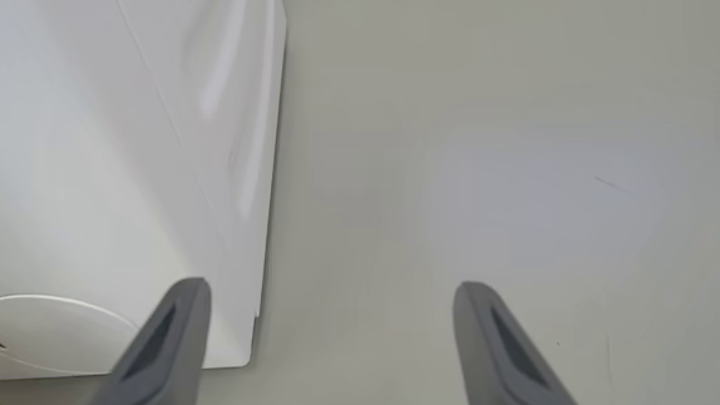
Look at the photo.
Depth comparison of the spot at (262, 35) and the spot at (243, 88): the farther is the spot at (262, 35).
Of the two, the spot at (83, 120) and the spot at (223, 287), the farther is the spot at (223, 287).
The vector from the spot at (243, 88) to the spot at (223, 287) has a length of 15.6 cm.
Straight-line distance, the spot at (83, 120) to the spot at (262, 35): 30.7 cm.
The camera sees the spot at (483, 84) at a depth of 58.3 cm.
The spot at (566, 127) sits 53.1 cm from the camera.
